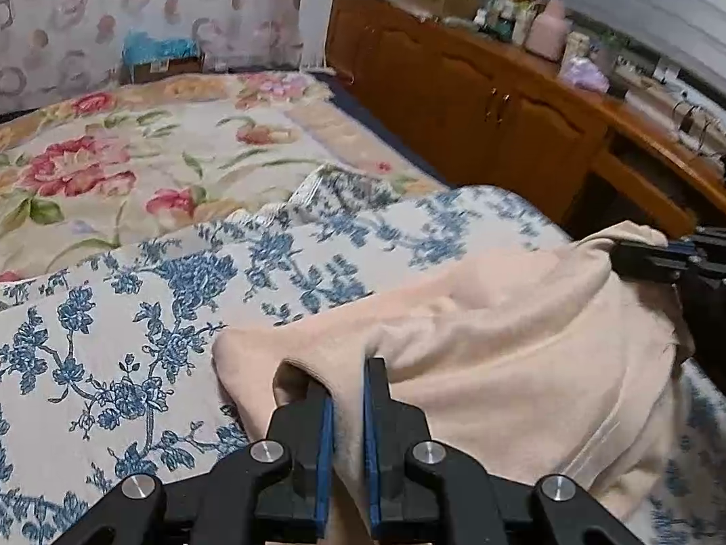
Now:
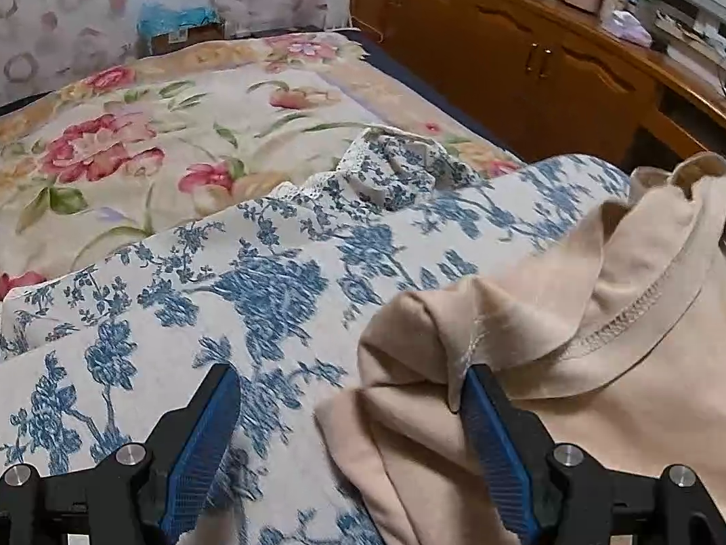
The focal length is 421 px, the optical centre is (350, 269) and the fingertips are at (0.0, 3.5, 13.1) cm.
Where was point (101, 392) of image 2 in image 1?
[66, 334]
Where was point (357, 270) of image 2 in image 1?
[261, 264]
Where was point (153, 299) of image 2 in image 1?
[112, 277]
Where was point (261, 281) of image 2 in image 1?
[188, 267]
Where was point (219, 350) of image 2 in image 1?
[152, 310]
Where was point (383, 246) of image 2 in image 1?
[284, 249]
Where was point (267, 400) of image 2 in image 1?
[181, 346]
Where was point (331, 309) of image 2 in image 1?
[236, 289]
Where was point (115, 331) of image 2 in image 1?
[81, 294]
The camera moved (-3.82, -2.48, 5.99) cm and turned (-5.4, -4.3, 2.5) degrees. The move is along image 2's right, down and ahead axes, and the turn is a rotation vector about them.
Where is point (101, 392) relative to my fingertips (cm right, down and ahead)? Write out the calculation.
Match in image 1: (66, 334)
Lens distortion: noticeable, but triangulation still works here
Without the rotation = (66, 334) rotated by (5.4, 4.3, -2.5) degrees = (115, 303)
Disparity in y = 303 - 392 = -89 px
Pixels from centre = 303 - 269 = 34 px
Depth = (focal length * move down - pixels from centre * move ahead) / disparity = (421 * (-2.48) - 34 * 5.99) / (-89) = (-1044.08 - 203.66) / (-89) = -1247.74 / (-89) = 14.0 cm
Right of the camera ≈ -9.9 cm
Down from the camera ≈ 4.8 cm
From the fingertips = (right, down, depth) - fingertips = (-9.9, 4.8, 14.0) - (0.0, 3.5, 13.1) = (-9.9, 1.3, 0.9) cm
Would closing now pinch that exact spot? no
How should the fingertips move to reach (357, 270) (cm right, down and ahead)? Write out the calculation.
Match in image 1: (261, 264)
Lens distortion: small
Without the rotation = (261, 264) rotated by (5.4, 4.3, -2.5) degrees = (292, 228)
Disparity in x = 292 - 357 = -65 px
Pixels from centre = 292 - 350 = -58 px
Depth = (focal length * move right - pixels from centre * move ahead) / disparity = (421 * (-3.82) - (-58) * 5.99) / (-65) = (-1608.22 - (-347.42)) / (-65) = -1260.8 / (-65) = 19.4 cm
Right of the camera = (x - centre x) * depth / focal length = (357 - 350) * 19.4 / 421 = 0.3 cm
Down from the camera = (y - centre y) * depth / focal length = (270 - 269) * 19.4 / 421 = 0.0 cm
From the fingertips = (right, down, depth) - fingertips = (0.3, 0.0, 19.4) - (0.0, 3.5, 13.1) = (0.3, -3.5, 6.3) cm
Would closing now pinch that exact spot? no
